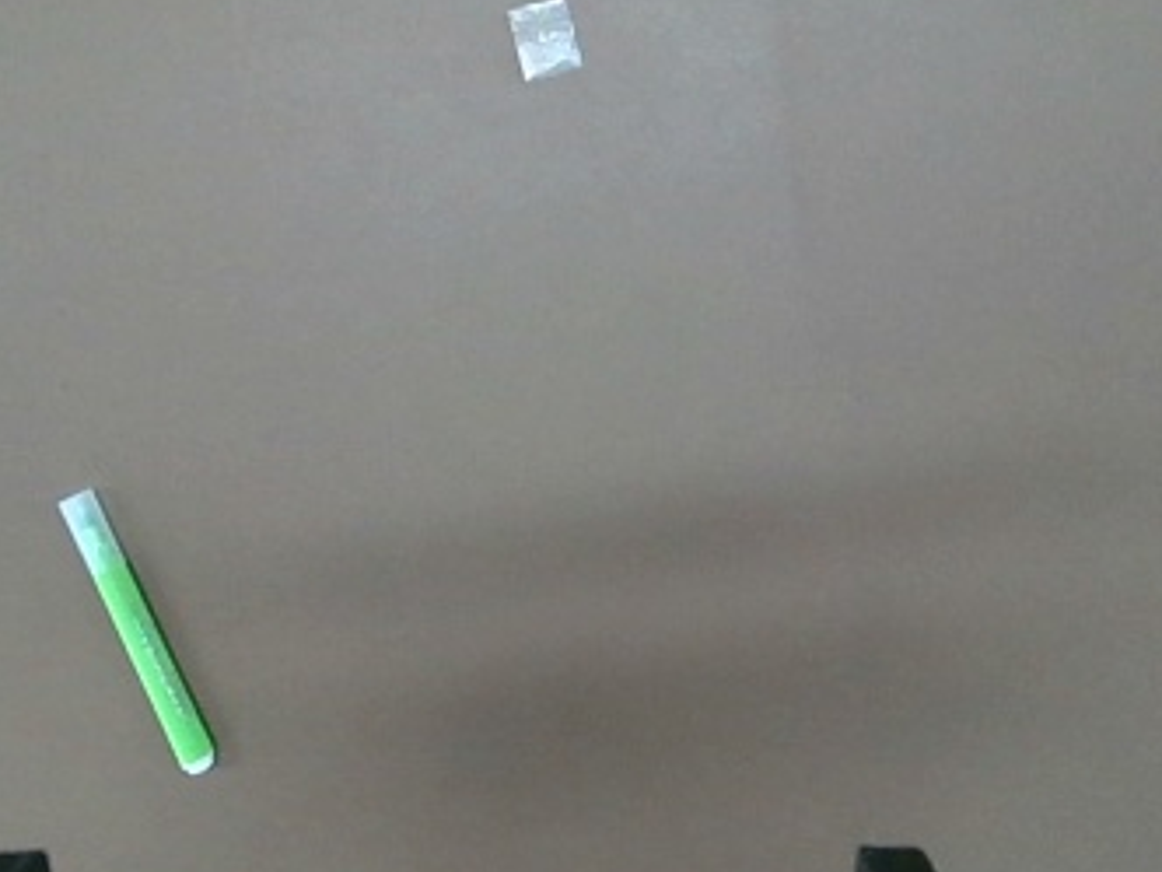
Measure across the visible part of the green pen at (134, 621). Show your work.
Actual size ≈ 13.3 cm
Opposite edges: (73, 494), (205, 769)
Size in the image = √((205 − 73)² + (769 − 494)²) = 305 px
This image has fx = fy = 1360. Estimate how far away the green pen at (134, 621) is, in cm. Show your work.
Distance from the camera = focal length × actual size ÷ size in the image = 1360 × 13.3 ÷ 305 = 59.3 cm
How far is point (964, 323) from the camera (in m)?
0.548
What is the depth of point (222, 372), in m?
0.574
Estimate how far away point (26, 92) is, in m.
0.568
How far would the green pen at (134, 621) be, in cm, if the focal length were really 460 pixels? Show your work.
Distance from the camera = focal length × actual size ÷ size in the image = 460 × 13.3 ÷ 305 = 20.1 cm
